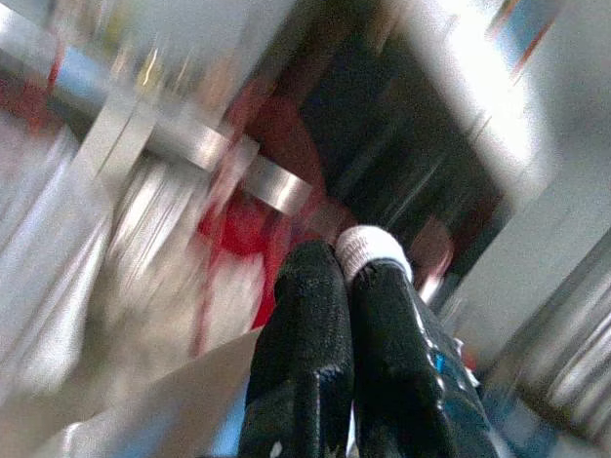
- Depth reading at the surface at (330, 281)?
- Roughly 7.2 cm.
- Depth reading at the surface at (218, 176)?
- Roughly 96.9 cm.
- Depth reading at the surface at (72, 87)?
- Roughly 93.7 cm.
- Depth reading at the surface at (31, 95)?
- Roughly 92.0 cm.
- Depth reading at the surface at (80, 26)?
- Roughly 113.6 cm.
